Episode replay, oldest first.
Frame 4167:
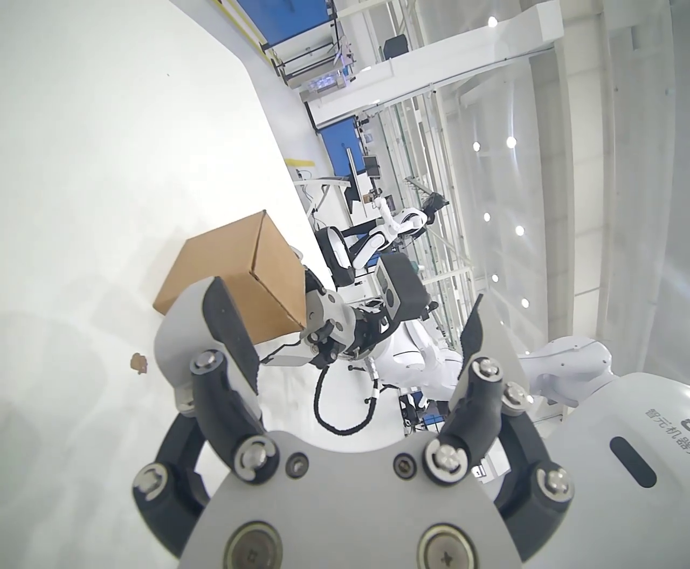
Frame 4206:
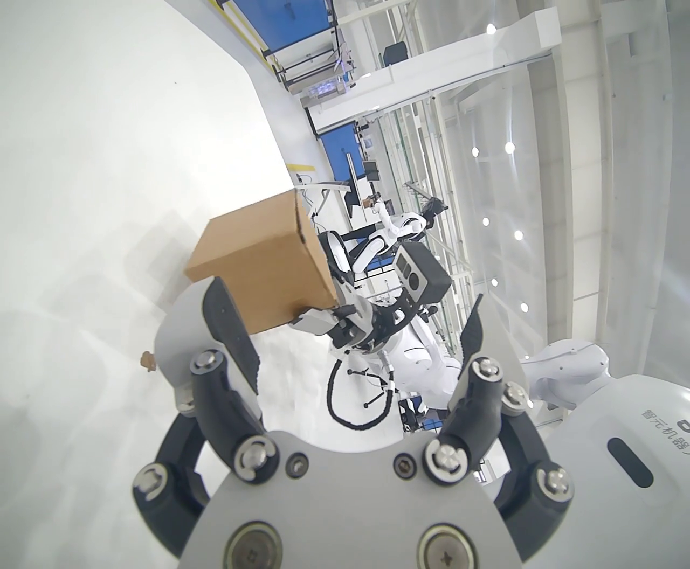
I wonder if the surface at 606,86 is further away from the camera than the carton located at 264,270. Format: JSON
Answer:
{"result": true}
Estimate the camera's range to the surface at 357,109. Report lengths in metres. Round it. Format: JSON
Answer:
{"result_m": 4.6}
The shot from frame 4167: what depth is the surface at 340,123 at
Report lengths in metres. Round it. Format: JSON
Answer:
{"result_m": 5.1}
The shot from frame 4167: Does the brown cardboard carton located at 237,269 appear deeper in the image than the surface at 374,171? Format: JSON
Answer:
{"result": false}
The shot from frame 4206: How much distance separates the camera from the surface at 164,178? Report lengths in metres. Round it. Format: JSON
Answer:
{"result_m": 0.2}
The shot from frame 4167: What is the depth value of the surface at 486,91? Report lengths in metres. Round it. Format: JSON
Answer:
{"result_m": 4.5}
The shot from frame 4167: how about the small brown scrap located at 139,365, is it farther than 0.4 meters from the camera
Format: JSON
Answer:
{"result": false}
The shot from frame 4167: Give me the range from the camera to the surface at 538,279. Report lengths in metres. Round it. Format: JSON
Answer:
{"result_m": 5.0}
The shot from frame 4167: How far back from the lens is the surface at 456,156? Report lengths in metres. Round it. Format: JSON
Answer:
{"result_m": 5.4}
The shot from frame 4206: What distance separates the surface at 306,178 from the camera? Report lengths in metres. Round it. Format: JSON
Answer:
{"result_m": 3.7}
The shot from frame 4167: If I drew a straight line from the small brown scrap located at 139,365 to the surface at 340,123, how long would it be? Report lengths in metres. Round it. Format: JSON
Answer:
{"result_m": 6.0}
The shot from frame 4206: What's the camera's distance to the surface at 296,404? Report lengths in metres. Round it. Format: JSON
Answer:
{"result_m": 0.3}
